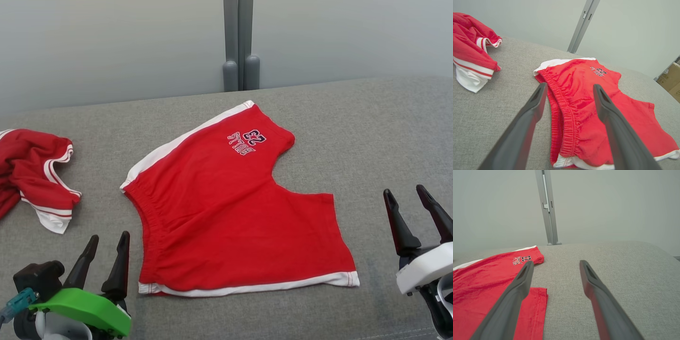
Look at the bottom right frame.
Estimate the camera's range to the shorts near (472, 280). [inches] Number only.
10.2
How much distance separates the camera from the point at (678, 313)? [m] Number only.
0.206
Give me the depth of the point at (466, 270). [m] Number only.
0.294
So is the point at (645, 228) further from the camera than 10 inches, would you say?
yep
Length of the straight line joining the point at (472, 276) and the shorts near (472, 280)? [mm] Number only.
15
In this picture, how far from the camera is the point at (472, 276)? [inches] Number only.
10.5
